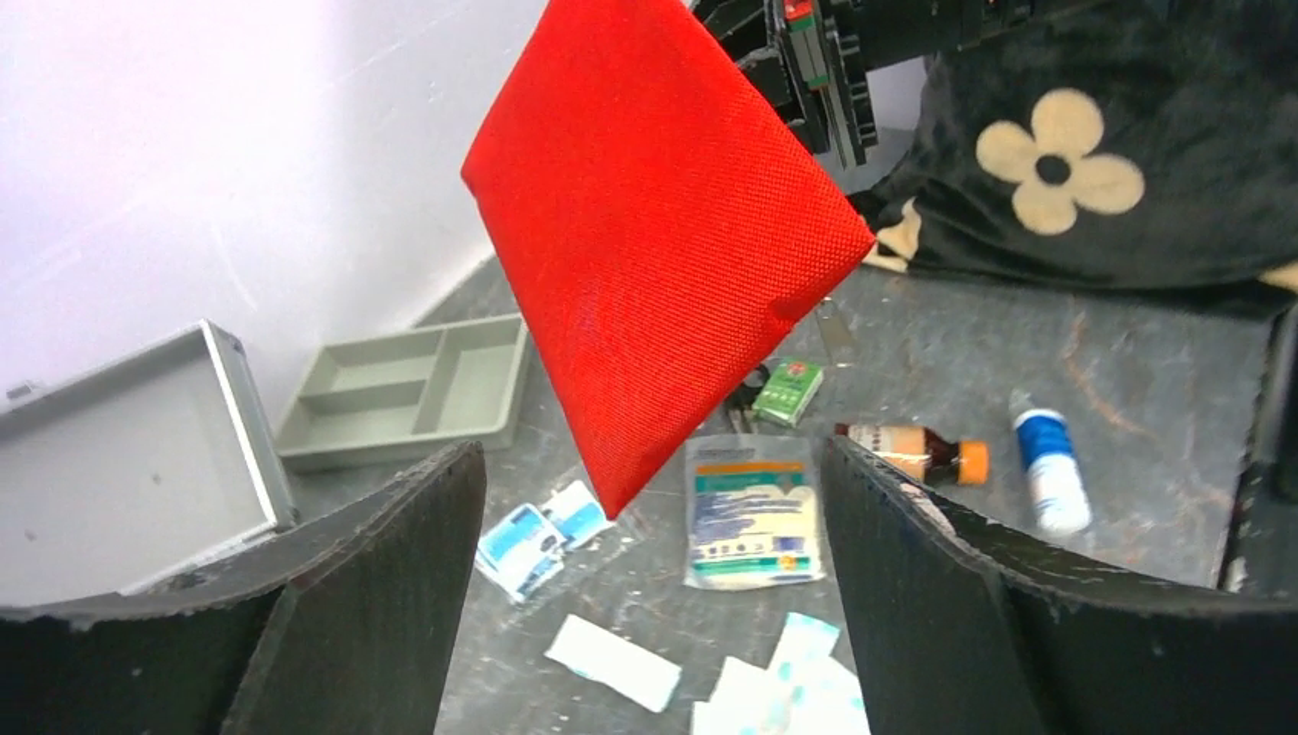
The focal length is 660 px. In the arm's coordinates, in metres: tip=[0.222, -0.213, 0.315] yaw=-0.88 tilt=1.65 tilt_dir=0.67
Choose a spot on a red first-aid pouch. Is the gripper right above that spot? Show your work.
Red first-aid pouch: pixel (678, 230)
Spot straight below the gripper: below the picture
Error right in the picture ≈ 0.010 m
Error up in the picture ≈ 0.080 m
Picture right, in the arm's axes = (cos(yaw), sin(yaw)) = (cos(-0.88), sin(-0.88)) = (0.637, -0.771)
Picture up, in the arm's axes = (-sin(yaw), cos(yaw)) = (0.771, 0.637)
Move = error right × picture right + error up × picture up = 0.010 × (0.637, -0.771) + 0.080 × (0.771, 0.637) = (0.068, 0.043) m
Target = tip + move = (0.222, -0.213) + (0.068, 0.043) = (0.290, -0.170) m
Distance to move = √(0.068² + 0.043²) = 0.080 m
Lined up (within 0.02 m)? 0.080 ≥ 0.02, so no
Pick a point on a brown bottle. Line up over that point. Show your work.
Brown bottle: pixel (939, 460)
Spot straight below the gripper: below the picture
Error right in the picture ≈ 0.127 m
Error up in the picture ≈ 0.169 m
Picture right, in the arm's axes = (cos(yaw), sin(yaw)) = (cos(-0.88), sin(-0.88)) = (0.637, -0.771)
Picture up, in the arm's axes = (-sin(yaw), cos(yaw)) = (0.771, 0.637)
Move = error right × picture right + error up × picture up = 0.127 × (0.637, -0.771) + 0.169 × (0.771, 0.637) = (0.211, 0.010) m
Target = tip + move = (0.222, -0.213) + (0.211, 0.010) = (0.433, -0.203) m
Distance to move = √(0.211² + 0.010²) = 0.211 m
Lined up before moving (within 0.02 m)? 0.211 ≥ 0.02, so no
